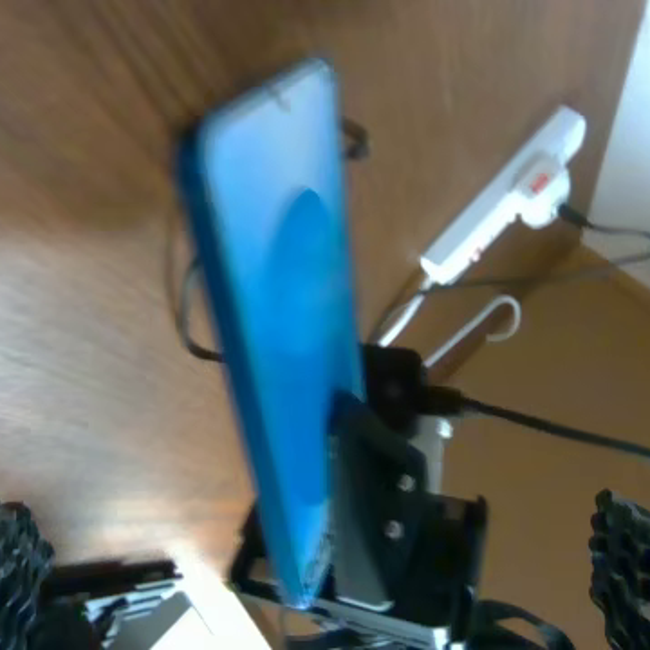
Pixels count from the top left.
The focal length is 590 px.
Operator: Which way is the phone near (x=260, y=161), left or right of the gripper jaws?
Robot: left
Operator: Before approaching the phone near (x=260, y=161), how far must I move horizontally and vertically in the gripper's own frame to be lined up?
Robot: 1.2 cm left, 4.8 cm up
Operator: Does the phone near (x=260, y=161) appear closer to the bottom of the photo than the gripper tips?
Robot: no
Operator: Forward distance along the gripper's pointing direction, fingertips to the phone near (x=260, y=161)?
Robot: 6.0 cm
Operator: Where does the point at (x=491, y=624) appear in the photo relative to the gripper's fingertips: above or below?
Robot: below
